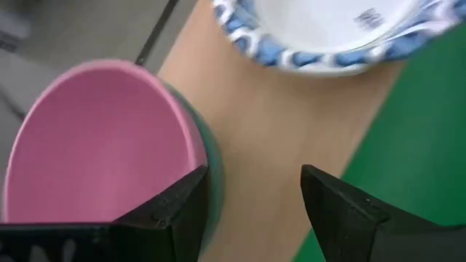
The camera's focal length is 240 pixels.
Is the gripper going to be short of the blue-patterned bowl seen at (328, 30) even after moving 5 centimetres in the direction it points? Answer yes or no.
yes

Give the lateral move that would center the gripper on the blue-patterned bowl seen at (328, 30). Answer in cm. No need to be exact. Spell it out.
six centimetres right

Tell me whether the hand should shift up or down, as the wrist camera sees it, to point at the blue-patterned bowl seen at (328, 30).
up

